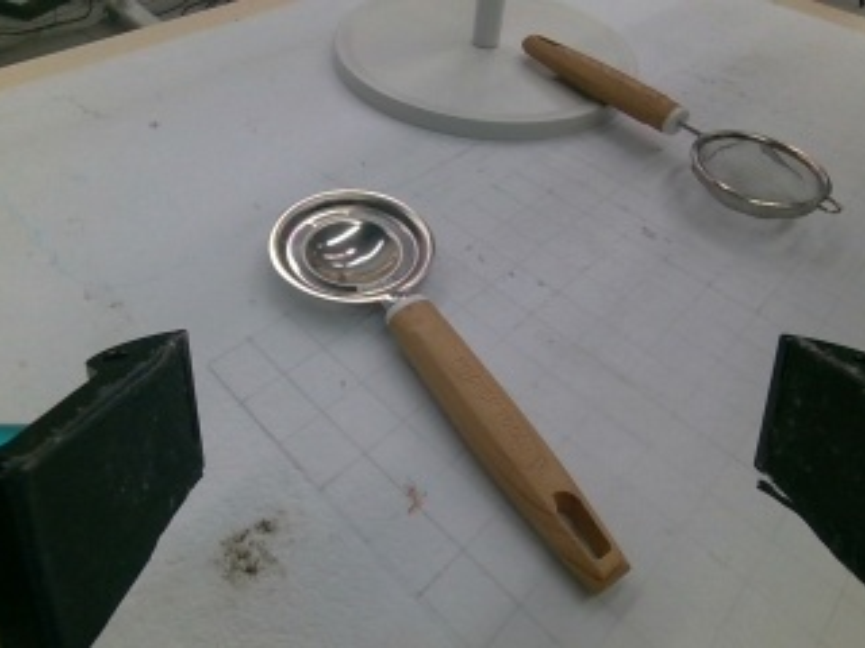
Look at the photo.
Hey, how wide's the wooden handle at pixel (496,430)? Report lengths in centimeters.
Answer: 2.0 cm.
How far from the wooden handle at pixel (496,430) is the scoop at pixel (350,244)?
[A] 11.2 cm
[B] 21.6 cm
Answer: A
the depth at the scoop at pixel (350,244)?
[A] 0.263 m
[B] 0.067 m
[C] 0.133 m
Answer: A
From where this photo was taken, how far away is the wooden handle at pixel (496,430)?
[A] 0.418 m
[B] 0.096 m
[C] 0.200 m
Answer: C
